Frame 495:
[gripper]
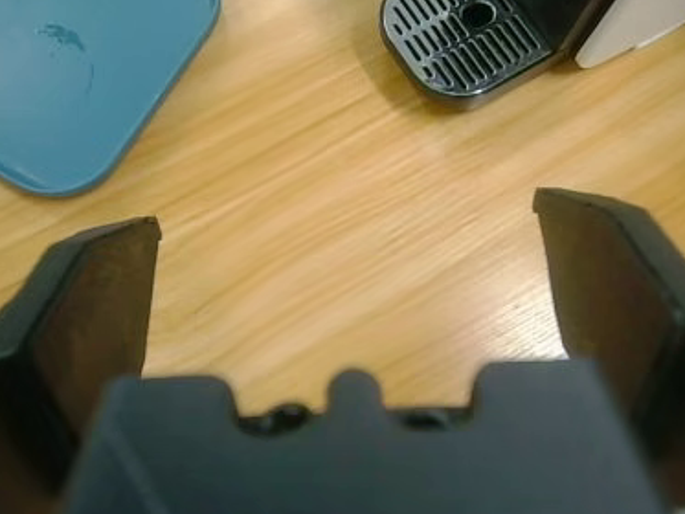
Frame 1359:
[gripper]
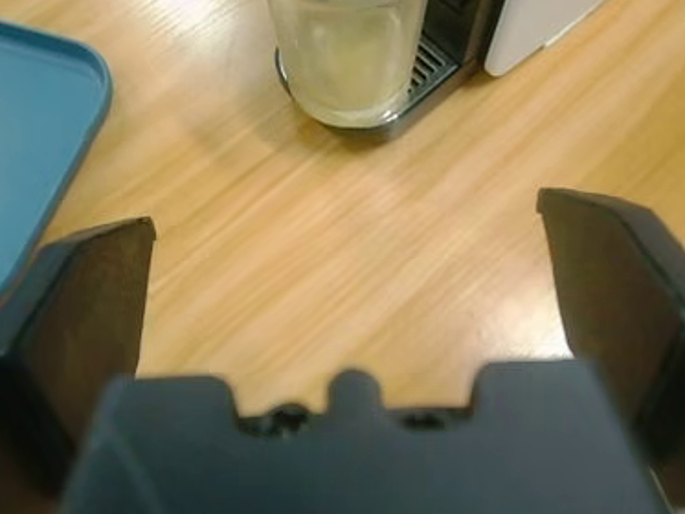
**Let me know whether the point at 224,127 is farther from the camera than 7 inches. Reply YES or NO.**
YES.

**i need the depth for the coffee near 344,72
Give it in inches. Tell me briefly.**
9.5 inches, roughly.

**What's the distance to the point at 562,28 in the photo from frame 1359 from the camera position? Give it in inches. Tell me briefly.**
Looks like 12.5 inches.

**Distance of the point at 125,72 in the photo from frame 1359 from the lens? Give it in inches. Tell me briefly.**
Somewhere near 12.5 inches.

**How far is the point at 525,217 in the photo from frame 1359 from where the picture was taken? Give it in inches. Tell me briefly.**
Depth: 11.2 inches.

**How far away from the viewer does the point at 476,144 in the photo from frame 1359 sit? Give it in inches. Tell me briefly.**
I'd estimate 11.8 inches.

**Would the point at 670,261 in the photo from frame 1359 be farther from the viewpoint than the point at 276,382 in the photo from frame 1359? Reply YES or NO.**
NO.

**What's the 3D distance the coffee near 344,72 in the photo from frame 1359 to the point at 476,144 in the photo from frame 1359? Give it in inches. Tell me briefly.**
Best guess: 3.8 inches.

